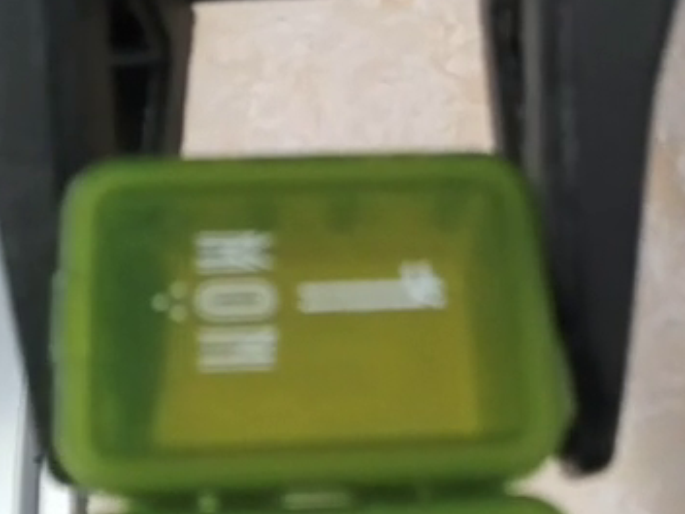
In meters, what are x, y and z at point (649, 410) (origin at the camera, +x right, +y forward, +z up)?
(0.079, 0.249, -0.040)

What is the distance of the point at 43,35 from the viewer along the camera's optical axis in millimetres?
84

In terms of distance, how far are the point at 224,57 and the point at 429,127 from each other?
0.093 m

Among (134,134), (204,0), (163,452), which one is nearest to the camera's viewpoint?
(163,452)

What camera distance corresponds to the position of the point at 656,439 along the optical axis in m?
0.244

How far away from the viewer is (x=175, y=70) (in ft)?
0.425

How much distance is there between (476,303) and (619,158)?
0.059 ft

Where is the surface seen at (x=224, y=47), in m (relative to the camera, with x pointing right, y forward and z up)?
(-0.045, 0.373, 0.080)

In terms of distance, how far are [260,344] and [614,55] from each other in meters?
0.038

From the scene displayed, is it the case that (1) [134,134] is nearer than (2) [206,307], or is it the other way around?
(2) [206,307]

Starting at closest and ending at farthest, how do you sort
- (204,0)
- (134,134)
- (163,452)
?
(163,452) < (134,134) < (204,0)

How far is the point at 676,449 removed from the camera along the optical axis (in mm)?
241

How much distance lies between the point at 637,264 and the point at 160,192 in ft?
0.134

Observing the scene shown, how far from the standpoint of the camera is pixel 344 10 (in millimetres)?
366

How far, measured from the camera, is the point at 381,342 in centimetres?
7.7

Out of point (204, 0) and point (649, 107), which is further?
point (204, 0)

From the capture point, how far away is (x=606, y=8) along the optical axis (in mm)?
81

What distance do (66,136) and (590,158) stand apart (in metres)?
0.045

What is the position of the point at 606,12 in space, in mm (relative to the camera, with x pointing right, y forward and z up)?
(22, 81, 21)

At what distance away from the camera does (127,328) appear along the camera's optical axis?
76mm

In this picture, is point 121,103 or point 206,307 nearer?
point 206,307

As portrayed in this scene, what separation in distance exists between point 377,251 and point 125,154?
0.163 ft

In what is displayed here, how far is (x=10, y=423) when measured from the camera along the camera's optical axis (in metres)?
0.300
